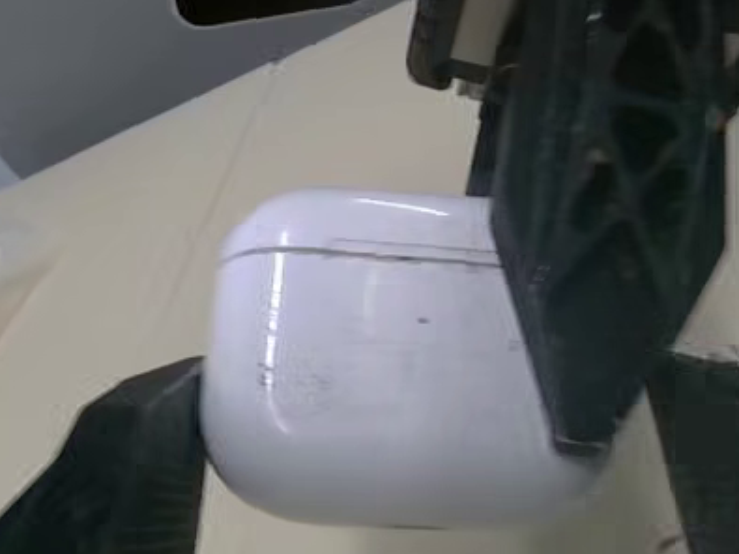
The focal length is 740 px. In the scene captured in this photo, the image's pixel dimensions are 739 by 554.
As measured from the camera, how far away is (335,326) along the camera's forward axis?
0.09 metres

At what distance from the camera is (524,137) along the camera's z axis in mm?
88

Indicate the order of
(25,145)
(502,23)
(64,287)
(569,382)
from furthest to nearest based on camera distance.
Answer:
1. (25,145)
2. (64,287)
3. (502,23)
4. (569,382)

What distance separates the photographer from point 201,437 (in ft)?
0.30

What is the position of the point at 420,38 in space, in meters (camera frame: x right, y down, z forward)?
(0.009, -0.041, 0.127)

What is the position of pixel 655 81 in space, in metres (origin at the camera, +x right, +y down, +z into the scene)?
(0.033, -0.022, 0.085)

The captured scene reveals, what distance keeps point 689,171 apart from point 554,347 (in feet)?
0.08

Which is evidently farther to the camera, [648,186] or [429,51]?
[429,51]

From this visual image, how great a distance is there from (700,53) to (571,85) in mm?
16

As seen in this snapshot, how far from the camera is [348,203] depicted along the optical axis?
97 mm

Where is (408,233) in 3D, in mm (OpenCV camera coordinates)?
(5, -6, 94)

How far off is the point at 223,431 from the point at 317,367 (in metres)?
0.01

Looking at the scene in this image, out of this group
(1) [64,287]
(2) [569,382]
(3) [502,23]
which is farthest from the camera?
(1) [64,287]

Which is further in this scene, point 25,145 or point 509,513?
point 25,145

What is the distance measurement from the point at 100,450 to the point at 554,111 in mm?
62

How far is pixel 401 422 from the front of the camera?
0.08m

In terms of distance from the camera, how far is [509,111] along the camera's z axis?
0.312 feet

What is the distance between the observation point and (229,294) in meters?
0.10

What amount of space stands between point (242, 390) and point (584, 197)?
0.146ft

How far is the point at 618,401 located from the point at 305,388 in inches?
1.37

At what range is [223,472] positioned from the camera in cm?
8.9

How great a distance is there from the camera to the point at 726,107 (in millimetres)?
86

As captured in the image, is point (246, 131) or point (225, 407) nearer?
point (225, 407)
